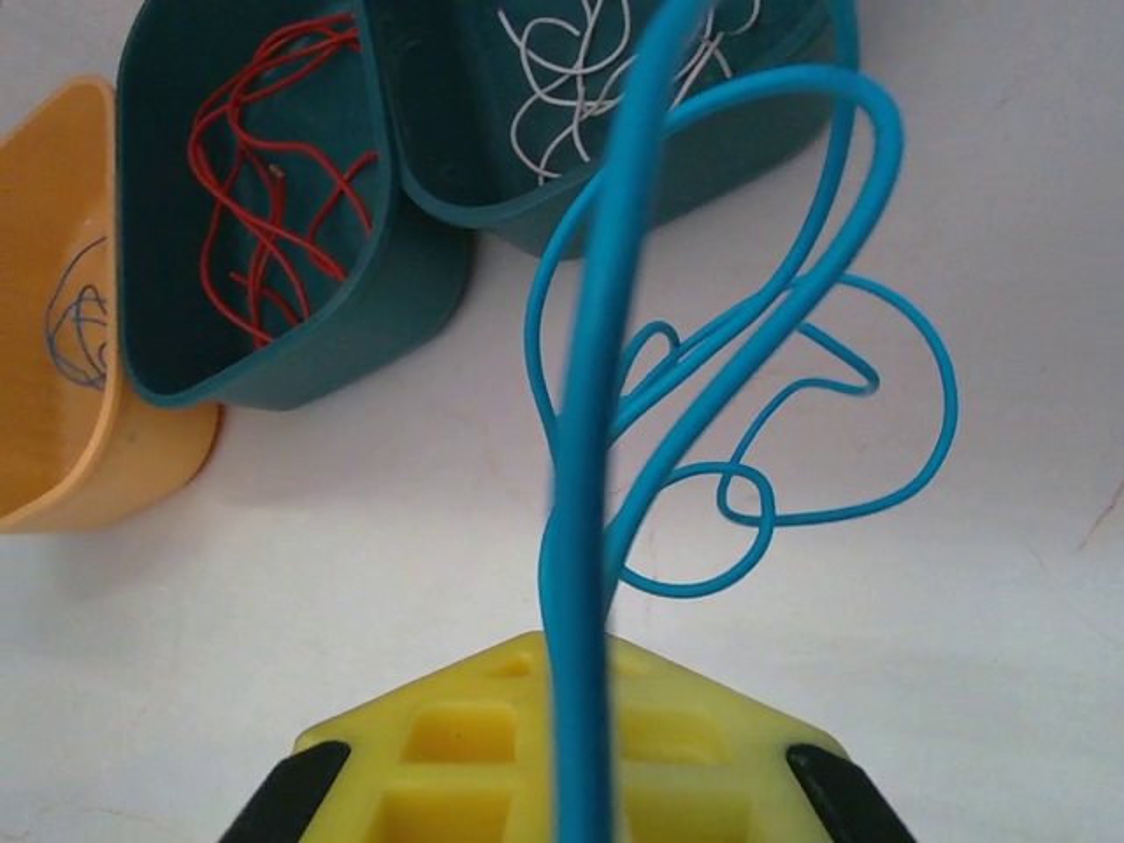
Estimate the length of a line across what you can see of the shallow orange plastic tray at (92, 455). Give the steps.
True size ~ 22.7 cm
Edges: (109, 86), (109, 522)
Apparent size = 522 - 86 = 436 px
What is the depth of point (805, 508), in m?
0.22
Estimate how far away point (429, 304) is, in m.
0.28
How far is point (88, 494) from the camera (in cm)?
31.6
